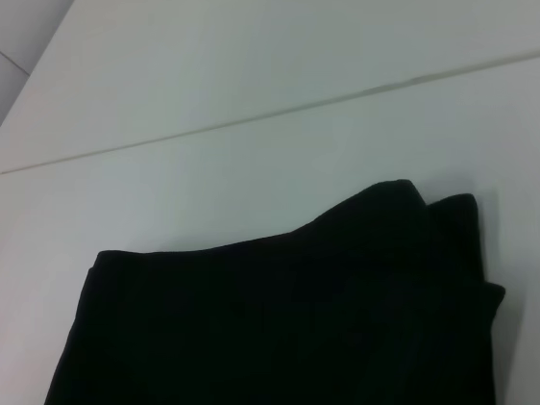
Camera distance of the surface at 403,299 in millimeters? 263
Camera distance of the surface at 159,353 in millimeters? 338
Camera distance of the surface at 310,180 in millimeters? 357
